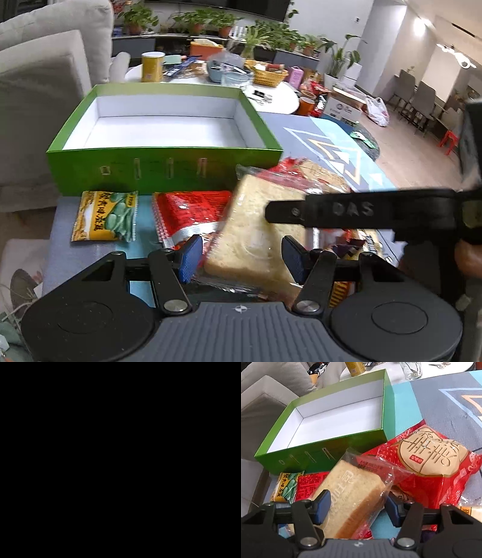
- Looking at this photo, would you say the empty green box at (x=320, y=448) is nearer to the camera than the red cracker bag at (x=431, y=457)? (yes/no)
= No.
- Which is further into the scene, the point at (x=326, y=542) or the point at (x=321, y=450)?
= point at (x=321, y=450)
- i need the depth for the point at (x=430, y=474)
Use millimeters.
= 140
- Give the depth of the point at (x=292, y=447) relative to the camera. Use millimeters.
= 246
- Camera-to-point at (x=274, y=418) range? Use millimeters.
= 458
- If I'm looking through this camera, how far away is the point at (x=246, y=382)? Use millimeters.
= 399
